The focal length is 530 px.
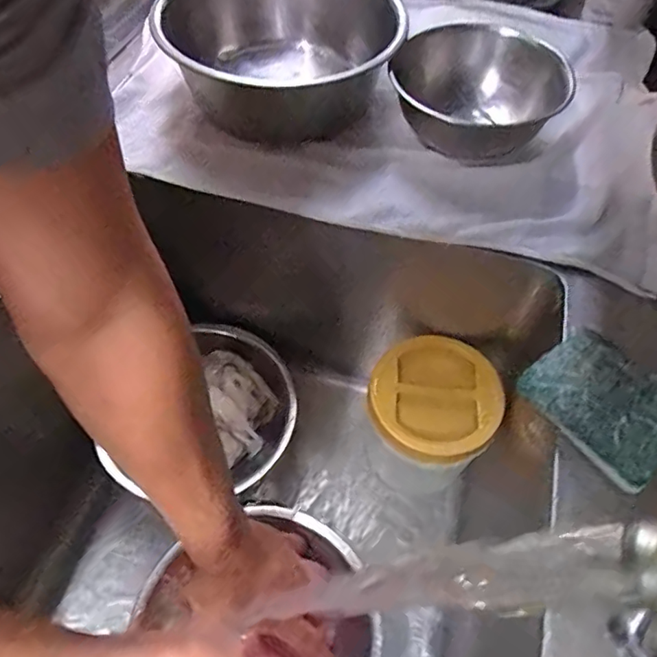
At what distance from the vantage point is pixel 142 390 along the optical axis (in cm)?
34.6

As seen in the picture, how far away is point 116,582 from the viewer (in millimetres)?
602

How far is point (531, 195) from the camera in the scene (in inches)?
20.00

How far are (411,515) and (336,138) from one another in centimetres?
43.4

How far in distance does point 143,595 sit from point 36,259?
38.8cm

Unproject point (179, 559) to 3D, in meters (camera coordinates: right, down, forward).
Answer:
(-0.154, 0.239, 0.548)

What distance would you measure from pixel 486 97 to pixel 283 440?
1.432ft

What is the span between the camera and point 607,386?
0.369 m

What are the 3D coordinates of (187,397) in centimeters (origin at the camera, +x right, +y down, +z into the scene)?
(-9.7, 4.8, 36.8)

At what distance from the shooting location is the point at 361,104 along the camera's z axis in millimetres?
542

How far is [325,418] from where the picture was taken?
27.82 inches

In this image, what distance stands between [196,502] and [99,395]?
0.124 metres

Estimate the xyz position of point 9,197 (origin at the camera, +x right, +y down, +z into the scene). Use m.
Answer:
(-0.157, -0.065, 0.262)

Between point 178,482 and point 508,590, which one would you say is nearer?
point 178,482

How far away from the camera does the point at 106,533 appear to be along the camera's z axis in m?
0.623

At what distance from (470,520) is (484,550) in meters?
0.033

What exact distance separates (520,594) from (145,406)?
0.430m

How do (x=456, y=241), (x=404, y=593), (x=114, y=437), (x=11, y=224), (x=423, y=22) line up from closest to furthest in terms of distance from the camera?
(x=11, y=224) → (x=114, y=437) → (x=456, y=241) → (x=404, y=593) → (x=423, y=22)

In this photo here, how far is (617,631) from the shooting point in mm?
273

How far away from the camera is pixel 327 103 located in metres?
0.539

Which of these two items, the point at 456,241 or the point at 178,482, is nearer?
the point at 178,482

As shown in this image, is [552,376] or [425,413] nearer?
[552,376]

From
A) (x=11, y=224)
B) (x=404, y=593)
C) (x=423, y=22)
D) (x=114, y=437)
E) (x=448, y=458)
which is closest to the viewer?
(x=11, y=224)
